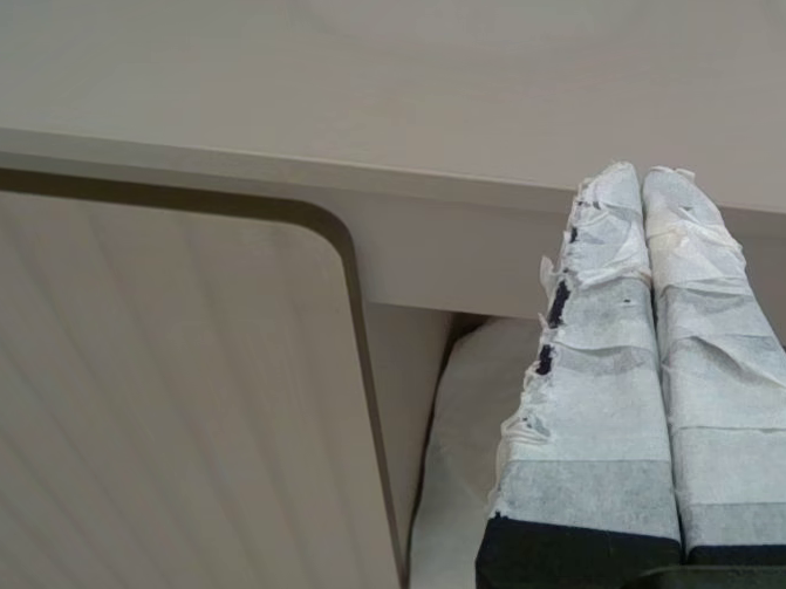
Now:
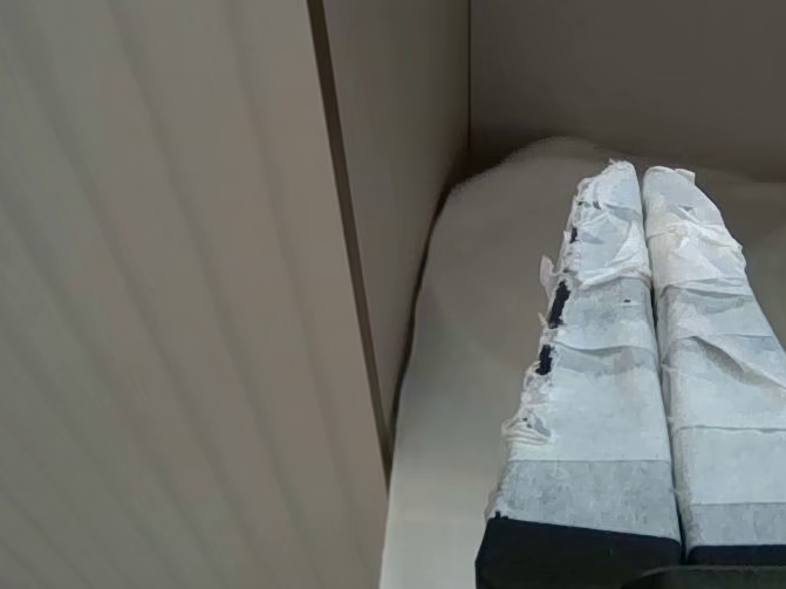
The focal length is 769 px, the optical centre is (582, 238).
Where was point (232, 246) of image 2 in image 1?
[295, 473]
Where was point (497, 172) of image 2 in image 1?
[491, 324]
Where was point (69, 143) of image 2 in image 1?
[184, 420]
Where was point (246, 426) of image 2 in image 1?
[296, 571]
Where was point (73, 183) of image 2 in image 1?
[184, 439]
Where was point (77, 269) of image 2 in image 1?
[179, 483]
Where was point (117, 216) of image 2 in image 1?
[213, 456]
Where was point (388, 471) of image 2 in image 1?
out of view
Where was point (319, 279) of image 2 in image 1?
[357, 492]
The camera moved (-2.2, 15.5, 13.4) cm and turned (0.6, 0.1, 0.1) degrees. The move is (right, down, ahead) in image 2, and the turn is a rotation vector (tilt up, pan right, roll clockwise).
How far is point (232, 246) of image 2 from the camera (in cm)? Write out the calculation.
Same point in image 1: (295, 473)
Lens distortion: small
With the camera's turn undone = (295, 473) rotated by (-0.6, -0.1, -0.1) degrees = (293, 482)
Disparity in y = 482 - 246 = 236 px
Pixels from centre = 482 - 238 = 244 px
Depth = (focal length * move down - pixels from centre * move ahead) / disparity = (769 * 15.5 - 244 * 13.4) / 236 = (11919.5 - 3269.6) / 236 = 8649.9 / 236 = 36.7 cm
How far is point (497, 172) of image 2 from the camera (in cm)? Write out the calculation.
Same point in image 1: (491, 324)
Lens distortion: small
With the camera's turn undone = (491, 324) rotated by (-0.6, -0.1, -0.1) degrees = (490, 332)
Disparity in y = 332 - 172 = 160 px
Pixels from centre = 332 - 238 = 94 px
Depth = (focal length * move down - pixels from centre * move ahead) / disparity = (769 * 15.5 - 94 * 13.4) / 160 = (11919.5 - 1259.6) / 160 = 10659.9 / 160 = 66.6 cm
